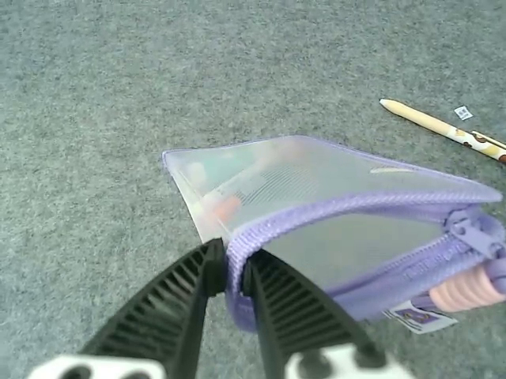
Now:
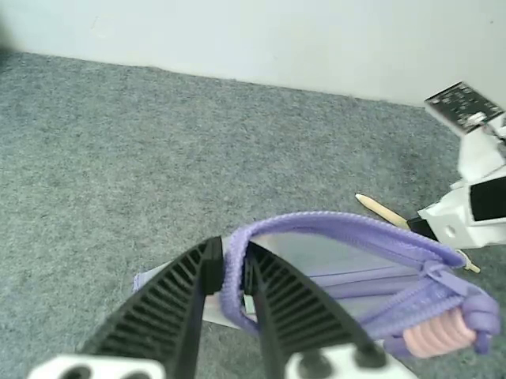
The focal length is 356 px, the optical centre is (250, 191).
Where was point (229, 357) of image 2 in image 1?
hidden
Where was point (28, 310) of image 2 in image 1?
[37, 270]
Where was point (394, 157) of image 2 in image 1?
[422, 51]
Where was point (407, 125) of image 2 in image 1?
[434, 11]
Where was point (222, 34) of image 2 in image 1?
out of view
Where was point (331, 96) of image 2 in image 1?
out of view
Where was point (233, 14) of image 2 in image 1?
out of view
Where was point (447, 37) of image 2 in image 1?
out of view
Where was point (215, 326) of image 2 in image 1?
hidden
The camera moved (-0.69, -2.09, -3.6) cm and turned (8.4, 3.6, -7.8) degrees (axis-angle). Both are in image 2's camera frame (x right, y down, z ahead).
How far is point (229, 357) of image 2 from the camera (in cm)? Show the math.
In image 1: hidden, so can't triangulate
Depth ~ 27.6 cm
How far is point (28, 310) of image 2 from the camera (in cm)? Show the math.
In image 1: (37, 270)
Lens distortion: small
With the camera's turn undone = (37, 270) rotated by (-8.4, -3.6, 7.8) degrees = (-17, 297)
Parallax in x = -17 - 28 = -45 px
Pixels from centre = -17 - 250 = -267 px
Depth = (focal length * move right - pixels from centre * move ahead) / parallax = (356 * (-0.69) - (-267) * (-3.6)) / (-45) = (-245.64 - 961.2) / (-45) = -1206.84 / (-45) = 26.8 cm
